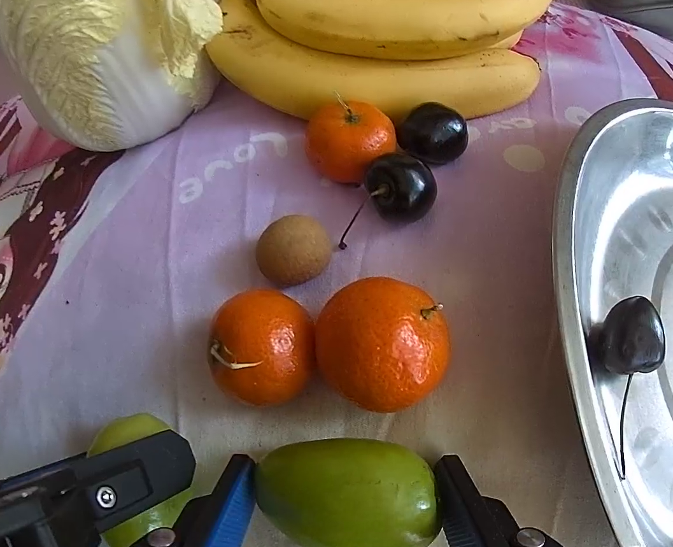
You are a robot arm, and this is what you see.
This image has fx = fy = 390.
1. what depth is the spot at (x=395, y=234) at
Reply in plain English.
Roughly 14.8 centimeters from the viewpoint.
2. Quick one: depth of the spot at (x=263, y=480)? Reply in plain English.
About 9.8 centimeters.
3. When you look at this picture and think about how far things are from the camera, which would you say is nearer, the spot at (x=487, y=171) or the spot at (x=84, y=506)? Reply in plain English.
That's the spot at (x=84, y=506).
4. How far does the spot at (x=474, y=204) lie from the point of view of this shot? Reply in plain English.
That's 14.9 centimeters.
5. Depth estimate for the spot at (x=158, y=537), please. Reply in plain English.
It's 6.4 centimeters away.
